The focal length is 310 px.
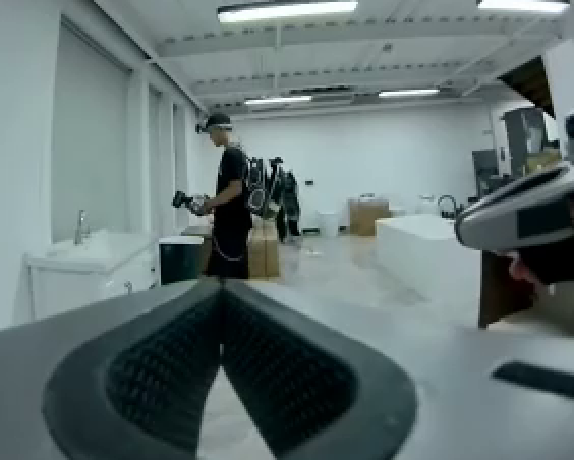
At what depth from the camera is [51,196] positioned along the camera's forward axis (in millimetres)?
1893

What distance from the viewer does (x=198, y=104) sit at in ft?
15.540

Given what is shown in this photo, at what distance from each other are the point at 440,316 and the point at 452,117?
4.510m

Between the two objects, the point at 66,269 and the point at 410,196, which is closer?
the point at 66,269

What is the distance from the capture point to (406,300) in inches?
126.72

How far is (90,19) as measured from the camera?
6.033 feet

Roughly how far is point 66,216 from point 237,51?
294.6 centimetres

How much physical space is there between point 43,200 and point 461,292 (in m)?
3.550

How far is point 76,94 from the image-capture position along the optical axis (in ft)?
6.726

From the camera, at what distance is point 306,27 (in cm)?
316.7

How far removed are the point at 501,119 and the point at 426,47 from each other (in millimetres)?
2754

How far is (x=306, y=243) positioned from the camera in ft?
19.357

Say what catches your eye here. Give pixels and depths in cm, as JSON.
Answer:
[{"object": "person", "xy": [226, 198], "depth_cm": 227.5}]

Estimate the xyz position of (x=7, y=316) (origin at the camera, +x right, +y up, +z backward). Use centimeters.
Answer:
(-149.3, -61.1, -134.8)

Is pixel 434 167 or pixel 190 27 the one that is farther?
pixel 434 167

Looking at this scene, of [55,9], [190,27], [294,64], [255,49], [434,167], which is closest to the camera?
[55,9]

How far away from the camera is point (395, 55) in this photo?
4.329 meters

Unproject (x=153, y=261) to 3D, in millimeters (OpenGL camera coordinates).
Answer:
(-1065, -299, -2426)
